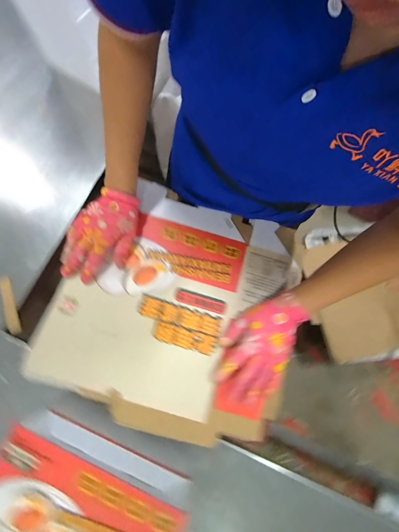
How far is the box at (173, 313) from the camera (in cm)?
41.9
